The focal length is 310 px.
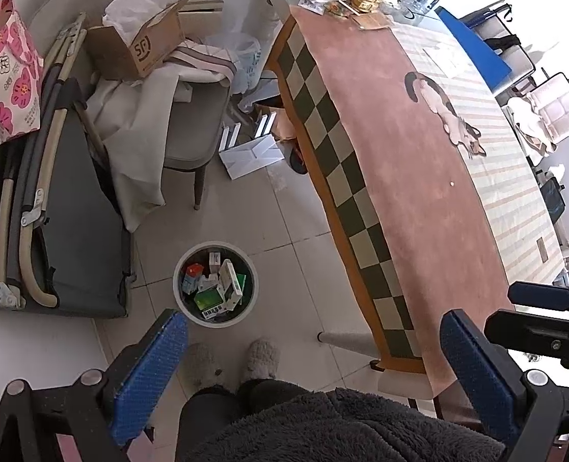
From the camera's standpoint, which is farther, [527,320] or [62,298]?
[62,298]

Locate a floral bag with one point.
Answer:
(7, 69)

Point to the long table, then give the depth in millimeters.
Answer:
[412, 181], 589 millimeters

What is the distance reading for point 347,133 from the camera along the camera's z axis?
1.887 ft

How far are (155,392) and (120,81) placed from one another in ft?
2.569

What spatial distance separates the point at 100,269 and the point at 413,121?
0.857 m

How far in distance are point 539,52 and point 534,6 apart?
63.1 centimetres

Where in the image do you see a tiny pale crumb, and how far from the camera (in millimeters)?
[451,184], 628 millimeters

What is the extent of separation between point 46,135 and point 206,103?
0.494 metres

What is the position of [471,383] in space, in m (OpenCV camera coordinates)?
(0.061, 0.052, 0.082)

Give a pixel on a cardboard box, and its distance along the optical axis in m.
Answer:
(137, 46), 0.554 m

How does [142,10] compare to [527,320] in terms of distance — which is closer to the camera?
[527,320]

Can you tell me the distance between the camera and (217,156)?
1.245 meters

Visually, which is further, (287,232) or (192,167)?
(287,232)

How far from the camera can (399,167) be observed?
0.588 m

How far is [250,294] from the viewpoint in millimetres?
894

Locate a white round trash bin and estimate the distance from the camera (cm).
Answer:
[178,283], 83.9 cm

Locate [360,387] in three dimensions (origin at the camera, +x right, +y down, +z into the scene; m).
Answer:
(0.298, 0.638, 1.142)

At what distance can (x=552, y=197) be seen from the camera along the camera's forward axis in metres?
1.629

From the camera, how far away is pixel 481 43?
0.987 meters

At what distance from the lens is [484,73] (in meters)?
1.068

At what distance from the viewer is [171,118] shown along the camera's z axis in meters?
0.772
